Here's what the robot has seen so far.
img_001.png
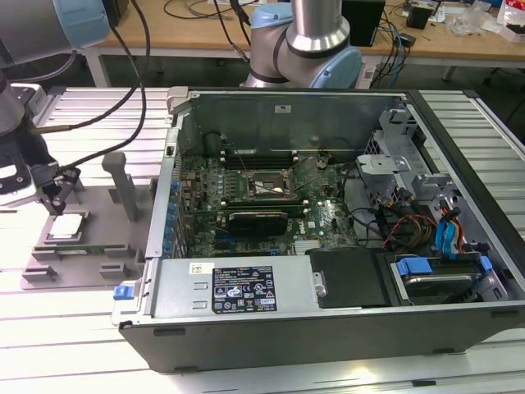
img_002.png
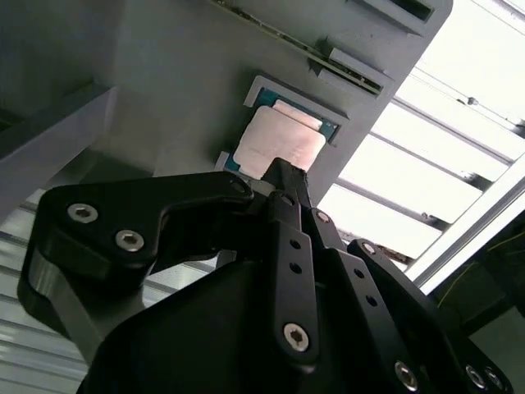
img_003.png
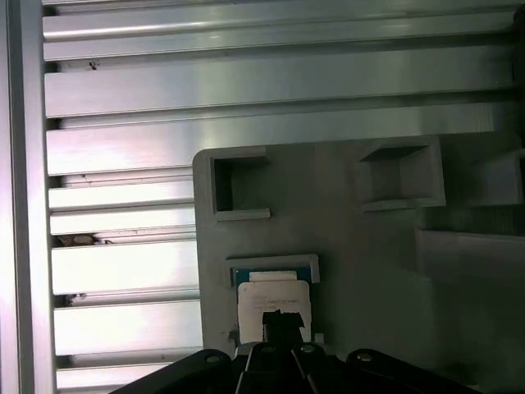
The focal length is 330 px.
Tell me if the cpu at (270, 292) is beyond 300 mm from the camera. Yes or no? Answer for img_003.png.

No

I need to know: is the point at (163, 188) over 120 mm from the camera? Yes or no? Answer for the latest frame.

Yes

